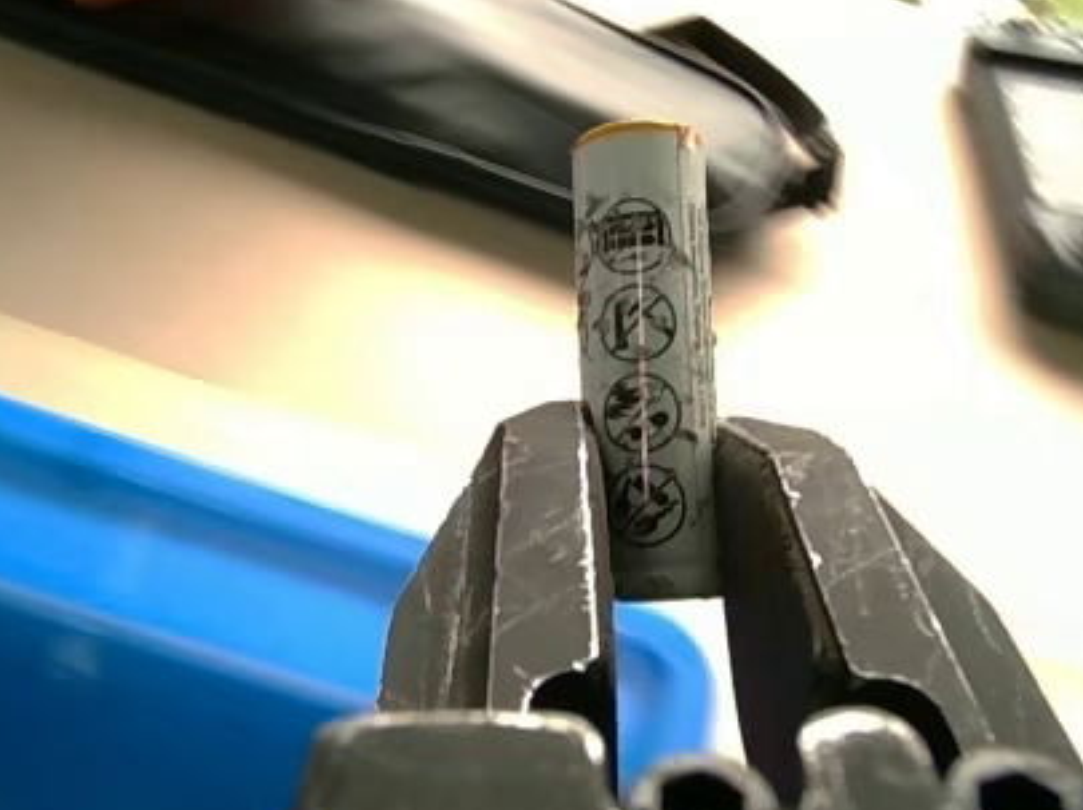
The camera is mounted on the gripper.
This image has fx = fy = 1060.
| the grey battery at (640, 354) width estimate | 1.2 cm |
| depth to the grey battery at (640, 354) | 10.0 cm |
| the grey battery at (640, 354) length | 4.7 cm |
